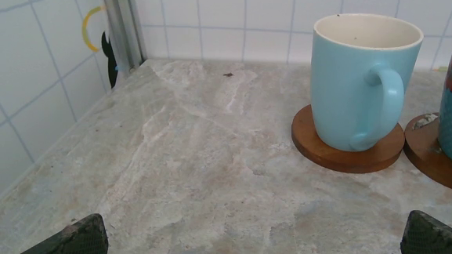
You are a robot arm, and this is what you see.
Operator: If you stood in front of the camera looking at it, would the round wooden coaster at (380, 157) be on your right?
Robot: No
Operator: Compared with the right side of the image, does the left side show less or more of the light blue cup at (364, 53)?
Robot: Less
